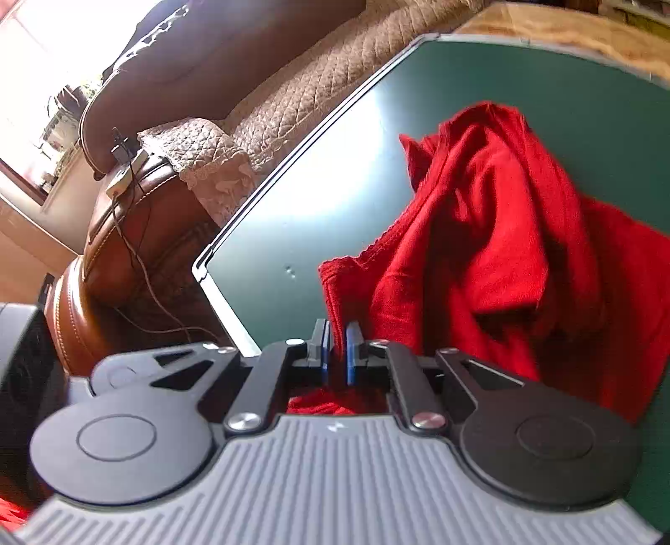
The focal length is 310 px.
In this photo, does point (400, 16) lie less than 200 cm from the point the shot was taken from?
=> yes
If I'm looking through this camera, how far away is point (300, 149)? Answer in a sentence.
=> It's about 45.5 cm away.
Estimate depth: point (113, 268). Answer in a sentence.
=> I'd say 68.4 cm.
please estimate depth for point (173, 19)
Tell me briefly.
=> 89.4 cm from the camera.
